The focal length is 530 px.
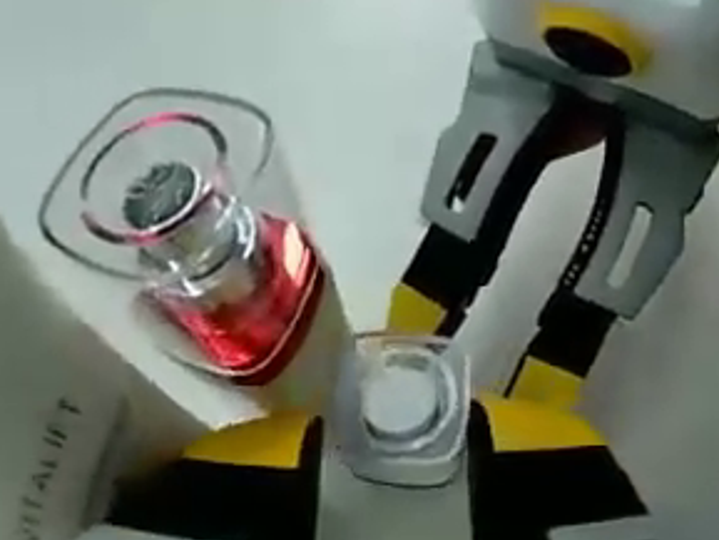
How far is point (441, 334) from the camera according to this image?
0.17m

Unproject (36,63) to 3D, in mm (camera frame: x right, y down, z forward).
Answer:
(-317, -185, 411)

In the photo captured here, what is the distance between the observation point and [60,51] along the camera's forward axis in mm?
413

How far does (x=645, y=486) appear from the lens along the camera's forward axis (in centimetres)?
18.7

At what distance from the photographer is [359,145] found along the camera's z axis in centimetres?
30.2

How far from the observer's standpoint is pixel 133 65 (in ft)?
1.25

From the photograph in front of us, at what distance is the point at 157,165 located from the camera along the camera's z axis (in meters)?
0.08

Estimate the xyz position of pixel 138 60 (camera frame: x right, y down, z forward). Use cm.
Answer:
(-18.5, -16.6, 38.2)

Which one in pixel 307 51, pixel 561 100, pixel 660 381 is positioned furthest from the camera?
pixel 307 51

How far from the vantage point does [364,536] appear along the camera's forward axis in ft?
0.64

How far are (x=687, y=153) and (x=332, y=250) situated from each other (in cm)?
17.7

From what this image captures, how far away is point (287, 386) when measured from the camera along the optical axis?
0.12 m

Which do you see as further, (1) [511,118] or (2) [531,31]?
(1) [511,118]

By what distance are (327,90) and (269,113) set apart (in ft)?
0.13

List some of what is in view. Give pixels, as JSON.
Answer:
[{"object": "clear-capped bottle", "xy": [406, 401]}]

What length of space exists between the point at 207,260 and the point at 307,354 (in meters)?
0.04

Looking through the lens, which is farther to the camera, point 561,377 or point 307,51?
point 307,51

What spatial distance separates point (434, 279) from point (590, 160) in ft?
0.54
